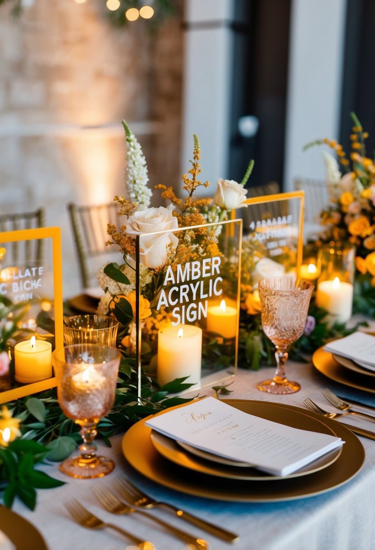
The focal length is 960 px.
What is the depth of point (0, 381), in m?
1.34
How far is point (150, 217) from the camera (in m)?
1.47
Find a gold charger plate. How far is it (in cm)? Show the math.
Location: (245, 488)
Edges: (130, 463), (363, 462)
Apparent span = √((363 − 130)² + (463 − 462)²) = 233 px
Physical span ≈ 30.2 cm
Depth = focal length × physical span / apparent span = 960 × 30.2 / 233 = 124.4 cm
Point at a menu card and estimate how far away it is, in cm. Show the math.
Location: (243, 437)
Edges: (147, 420), (340, 445)
Apparent span = √((340 − 147)² + (445 − 420)²) = 195 px
Physical span ≈ 26.4 cm
Depth = focal length × physical span / apparent span = 960 × 26.4 / 195 = 130.0 cm
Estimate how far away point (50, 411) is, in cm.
135.7
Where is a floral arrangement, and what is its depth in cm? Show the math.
Location: (161, 244)
Edges: (120, 345), (196, 138)
Apparent span = √((196 − 120)² + (345 − 138)²) = 221 px
Physical span ≈ 35.1 cm
Depth = focal length × physical span / apparent span = 960 × 35.1 / 221 = 152.5 cm
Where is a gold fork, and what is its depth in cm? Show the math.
Location: (152, 503)
Edges: (114, 484), (237, 539)
Apparent span = √((237 − 114)² + (539 − 484)²) = 135 px
Physical span ≈ 16.9 cm
Depth = focal length × physical span / apparent span = 960 × 16.9 / 135 = 120.2 cm
